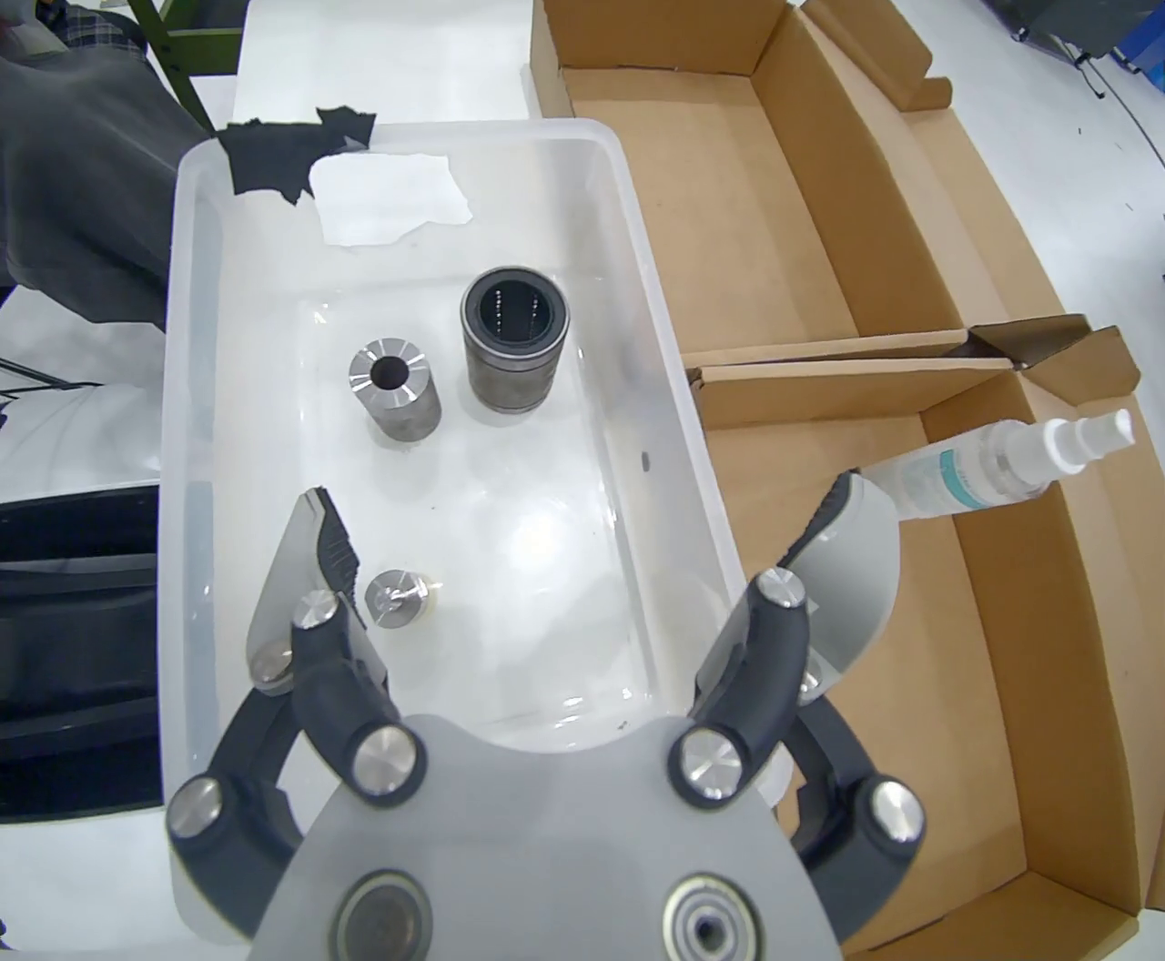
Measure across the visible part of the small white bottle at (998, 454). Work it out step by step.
Physical span ≈ 3.8 cm
Edges: (990, 424), (1012, 503)
Span in pixels = √((1012 − 990)² + (503 − 424)²) = 82 px
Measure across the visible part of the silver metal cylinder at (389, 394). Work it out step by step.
Physical span ≈ 3.6 cm
Edges: (368, 411), (429, 366)
Span in pixels = √((429 − 368)² + (411 − 366)²) = 76 px
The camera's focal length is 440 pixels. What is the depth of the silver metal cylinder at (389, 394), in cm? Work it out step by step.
Depth = focal length × physical span / span in pixels = 440 × 3.6 / 76 = 20.8 cm
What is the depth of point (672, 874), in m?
0.047
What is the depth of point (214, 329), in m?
0.177
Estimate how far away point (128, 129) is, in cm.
31.4
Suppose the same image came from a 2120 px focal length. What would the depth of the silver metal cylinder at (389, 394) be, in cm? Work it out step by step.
Depth = focal length × physical span / span in pixels = 2120 × 3.6 / 76 = 100.4 cm
